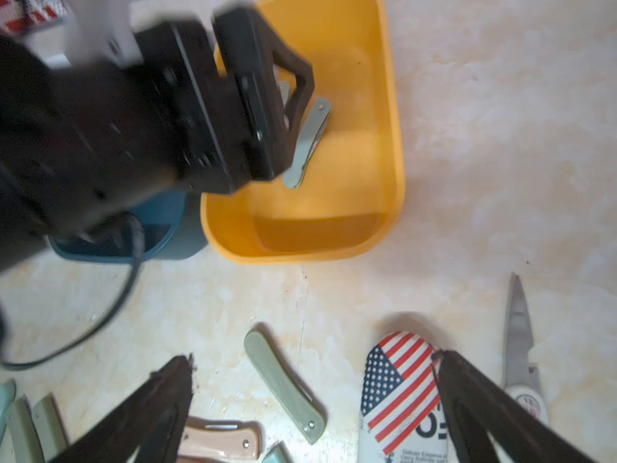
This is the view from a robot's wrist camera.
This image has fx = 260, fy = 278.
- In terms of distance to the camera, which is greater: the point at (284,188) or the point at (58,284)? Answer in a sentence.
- I'd go with the point at (58,284).
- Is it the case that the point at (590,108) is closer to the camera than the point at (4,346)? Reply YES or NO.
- YES
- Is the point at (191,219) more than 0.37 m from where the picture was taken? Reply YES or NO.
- NO
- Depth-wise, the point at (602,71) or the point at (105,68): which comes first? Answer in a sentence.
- It's the point at (105,68).
